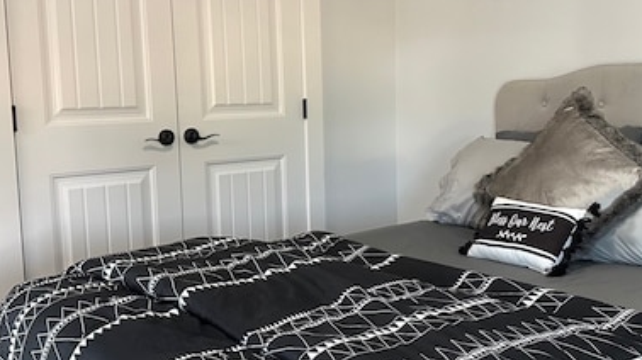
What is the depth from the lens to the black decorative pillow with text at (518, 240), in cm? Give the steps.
Edges: (460, 252), (592, 214)
Physical size parallel to the image plane ≈ 39.4 cm
Size in pixels = √((592 - 460)² + (252 - 214)²) = 137 px
Focal length ≈ 770 px
Depth = focal length · physical size / size in pixels = 770 · 39.4 / 137 = 221.4 cm
